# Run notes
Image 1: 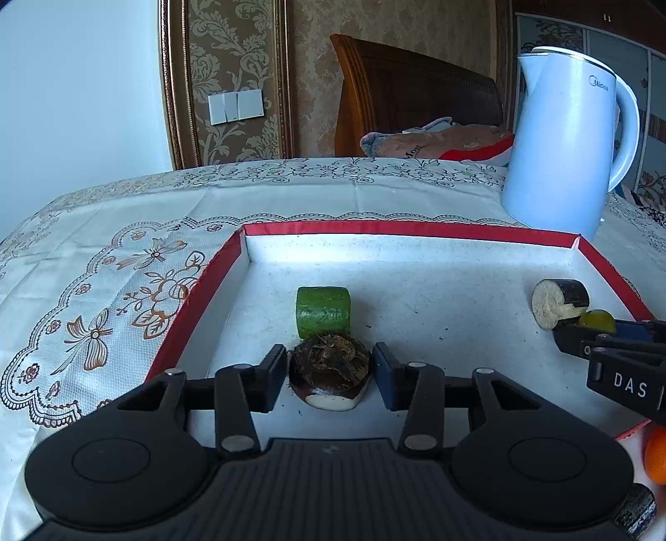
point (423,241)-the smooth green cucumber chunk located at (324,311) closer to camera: the smooth green cucumber chunk located at (324,311)
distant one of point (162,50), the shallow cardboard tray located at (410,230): point (162,50)
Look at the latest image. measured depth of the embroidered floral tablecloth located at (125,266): 26cm
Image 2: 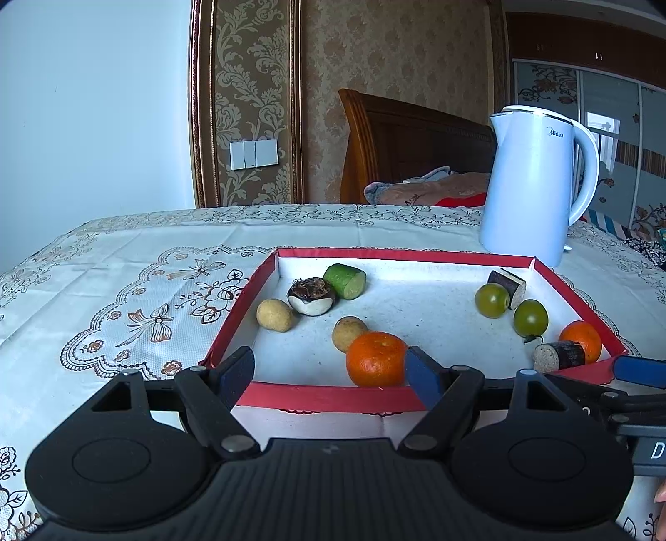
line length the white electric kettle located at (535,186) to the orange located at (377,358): 36cm
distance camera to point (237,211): 63cm
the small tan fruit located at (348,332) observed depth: 22cm
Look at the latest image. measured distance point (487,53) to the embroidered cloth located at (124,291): 306cm
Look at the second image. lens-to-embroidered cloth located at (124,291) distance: 32cm
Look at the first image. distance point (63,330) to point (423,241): 31cm
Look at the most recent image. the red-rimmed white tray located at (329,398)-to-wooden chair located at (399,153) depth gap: 117cm
